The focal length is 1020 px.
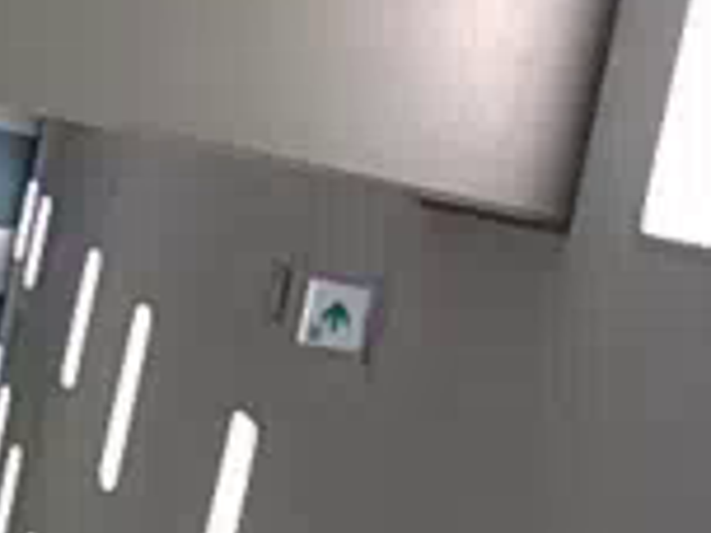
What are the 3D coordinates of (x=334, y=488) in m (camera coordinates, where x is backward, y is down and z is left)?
(-3.741, 0.784, 0.094)

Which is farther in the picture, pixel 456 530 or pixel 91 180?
pixel 91 180

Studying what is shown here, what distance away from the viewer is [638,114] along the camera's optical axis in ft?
8.330

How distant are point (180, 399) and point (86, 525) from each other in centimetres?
196.7

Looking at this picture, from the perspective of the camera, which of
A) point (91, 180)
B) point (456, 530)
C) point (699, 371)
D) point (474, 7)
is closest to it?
point (699, 371)

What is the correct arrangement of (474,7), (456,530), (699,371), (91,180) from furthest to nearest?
(91,180)
(456,530)
(474,7)
(699,371)

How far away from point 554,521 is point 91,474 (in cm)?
524.3

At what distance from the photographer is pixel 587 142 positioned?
270.7 centimetres

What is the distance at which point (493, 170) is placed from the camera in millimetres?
2616

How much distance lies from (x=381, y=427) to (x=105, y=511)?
379.0 centimetres

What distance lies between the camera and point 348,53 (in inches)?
95.57

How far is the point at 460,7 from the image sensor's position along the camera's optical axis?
8.270ft

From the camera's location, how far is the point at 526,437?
2.757m

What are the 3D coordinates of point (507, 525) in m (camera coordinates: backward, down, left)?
(-2.772, 0.656, -0.368)

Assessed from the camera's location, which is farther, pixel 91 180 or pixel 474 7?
pixel 91 180

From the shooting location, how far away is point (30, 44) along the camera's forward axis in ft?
7.012

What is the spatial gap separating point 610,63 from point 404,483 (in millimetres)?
1429

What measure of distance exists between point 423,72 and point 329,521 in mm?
1848

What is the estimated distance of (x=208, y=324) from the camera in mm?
5456

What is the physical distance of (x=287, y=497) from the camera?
4096mm

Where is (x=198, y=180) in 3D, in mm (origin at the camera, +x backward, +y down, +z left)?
(-6227, -536, 983)

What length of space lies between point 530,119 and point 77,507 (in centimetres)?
590.7
